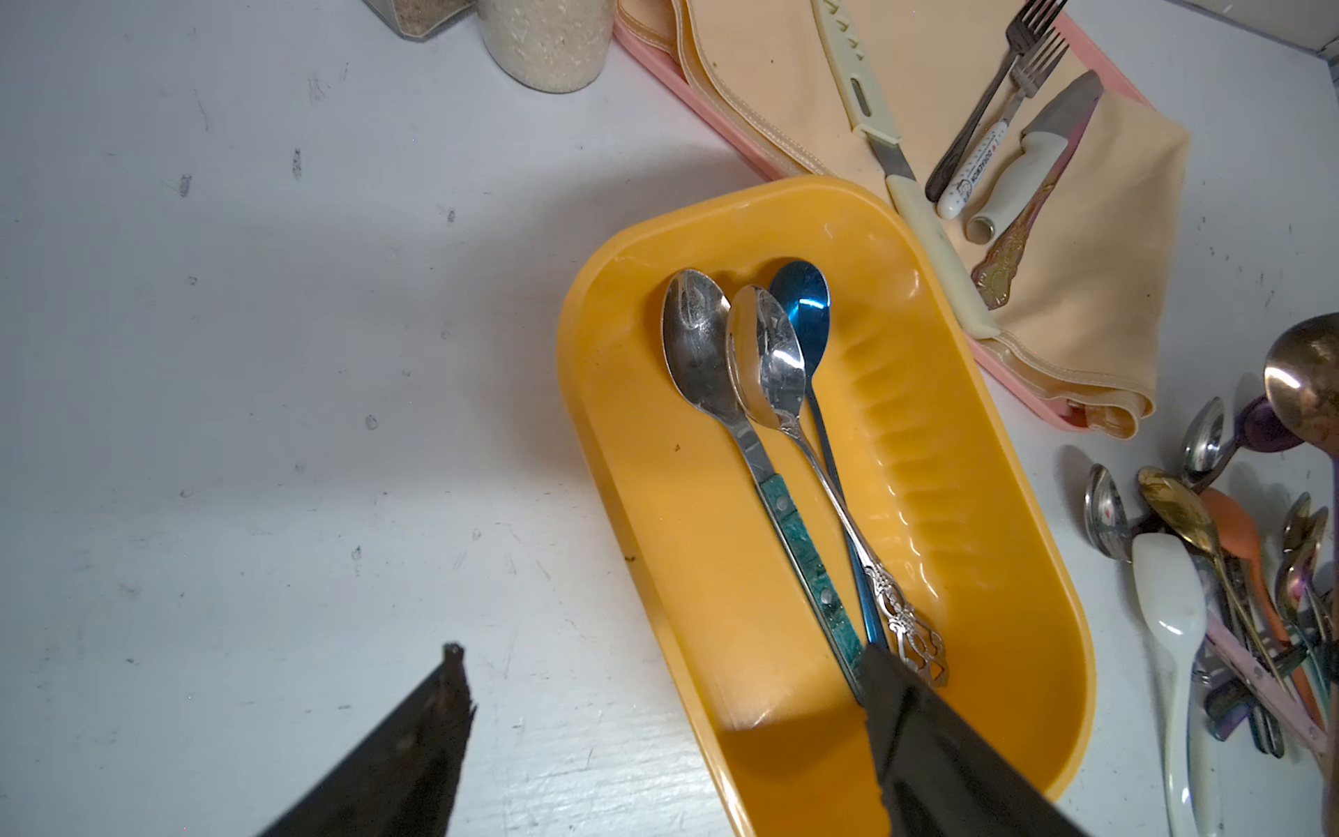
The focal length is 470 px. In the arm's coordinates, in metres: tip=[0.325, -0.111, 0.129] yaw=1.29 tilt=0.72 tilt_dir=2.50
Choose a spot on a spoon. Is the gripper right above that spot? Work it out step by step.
Spoon: at (764, 356)
Spot straight below the gripper: (585, 584)
Gap right in the image ~ 0.070 m
Gap up in the image ~ 0.092 m
Image right, in the arm's axes = (cos(yaw), sin(yaw)) = (cos(1.29), sin(1.29)) = (0.277, 0.961)
Image up, in the arm's axes = (-sin(yaw), cos(yaw)) = (-0.961, 0.277)
Move = gap right * image right + gap up * image up = 0.070 * (0.277, 0.961) + 0.092 * (-0.961, 0.277) = (-0.069, 0.093) m
New position = tip + move = (0.325, -0.111) + (-0.069, 0.093) = (0.256, -0.018) m
Distance to move = sqrt((-0.069)**2 + 0.093**2) = 0.116 m
Lined up (within 0.02 m)? 0.116 >= 0.02, so no
